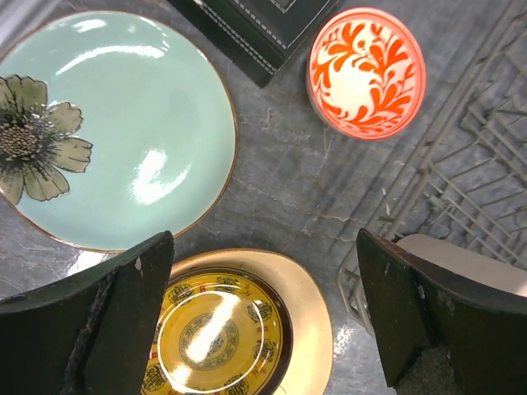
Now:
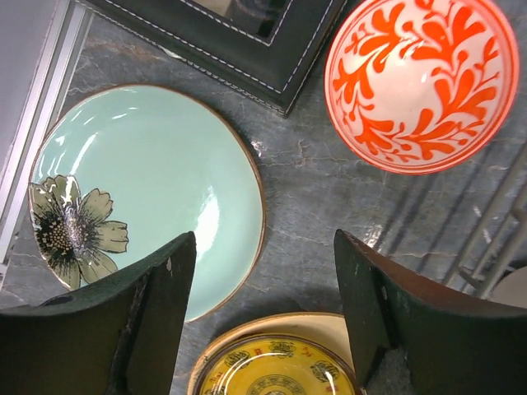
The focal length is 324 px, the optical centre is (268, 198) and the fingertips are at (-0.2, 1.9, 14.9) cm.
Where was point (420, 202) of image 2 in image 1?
[348, 177]
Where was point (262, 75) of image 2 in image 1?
[274, 32]
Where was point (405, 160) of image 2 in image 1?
[349, 133]
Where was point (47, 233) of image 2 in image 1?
out of view
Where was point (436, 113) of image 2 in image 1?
[370, 109]
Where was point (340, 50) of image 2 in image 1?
[320, 41]
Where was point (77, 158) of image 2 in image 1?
[58, 68]
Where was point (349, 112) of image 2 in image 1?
[315, 91]
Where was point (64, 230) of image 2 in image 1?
[16, 135]
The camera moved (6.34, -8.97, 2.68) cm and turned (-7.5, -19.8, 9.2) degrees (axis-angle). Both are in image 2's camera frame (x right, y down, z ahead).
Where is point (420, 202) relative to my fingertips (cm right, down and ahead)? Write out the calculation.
Match in image 1: (348, 177)
Lens distortion: small
Without the rotation = (348, 177) rotated by (7.5, 19.8, -9.2) degrees = (478, 101)
Shift in y = 101 - 202 = -101 px
Pixels from centre = 101 - 198 = -97 px
Depth = (focal length * move down - pixels from centre * move ahead) / shift = (324 * (-8.97) - (-97) * 2.68) / (-101) = (-2906.28 - (-259.96)) / (-101) = -2646.32 / (-101) = 26.2 cm
Right of the camera = (x - centre x) * depth / focal length = (420 - 268) * 26.2 / 324 = 12.3 cm
Down from the camera = (y - centre y) * depth / focal length = (202 - 198) * 26.2 / 324 = 0.3 cm
From the fingertips = (right, down, depth) - fingertips = (12.3, 0.3, 26.2) - (-0.2, 1.9, 14.9) = (12.5, -1.6, 11.3) cm
Would the fingertips close on that exact spot? no
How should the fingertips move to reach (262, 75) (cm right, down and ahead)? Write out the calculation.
Match in image 1: (274, 32)
Lens distortion: small
Without the rotation = (274, 32) rotated by (7.5, 19.8, -9.2) degrees = (361, -46)
Shift in y = -46 - 75 = -121 px
Pixels from centre = -46 - 198 = -244 px
Depth = (focal length * move down - pixels from centre * move ahead) / shift = (324 * (-8.97) - (-244) * 2.68) / (-121) = (-2906.28 - (-653.92)) / (-121) = -2252.36 / (-121) = 18.6 cm
Right of the camera = (x - centre x) * depth / focal length = (262 - 268) * 18.6 / 324 = -0.3 cm
Down from the camera = (y - centre y) * depth / focal length = (75 - 198) * 18.6 / 324 = -7.1 cm
From the fingertips = (right, down, depth) - fingertips = (-0.3, -7.1, 18.6) - (-0.2, 1.9, 14.9) = (-0.1, -9.0, 3.7) cm
Would the fingertips close on that exact spot? no
